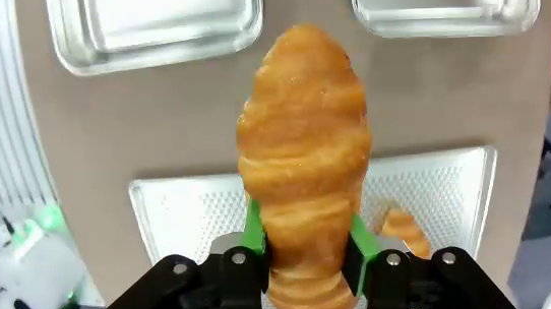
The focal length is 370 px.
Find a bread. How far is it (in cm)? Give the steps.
Location: (304, 137)
Edge pixels: (242, 176), (363, 176)
Apparent size = 363 - 242 = 121 px
Actual size ≈ 4.1 cm
Depth = focal length · actual size / apparent size = 370 · 4.1 / 121 = 12.5 cm
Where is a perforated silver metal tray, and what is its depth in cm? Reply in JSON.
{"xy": [441, 188], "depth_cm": 39.6}
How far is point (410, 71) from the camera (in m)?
0.35
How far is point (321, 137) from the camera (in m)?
0.12
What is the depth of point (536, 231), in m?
1.03
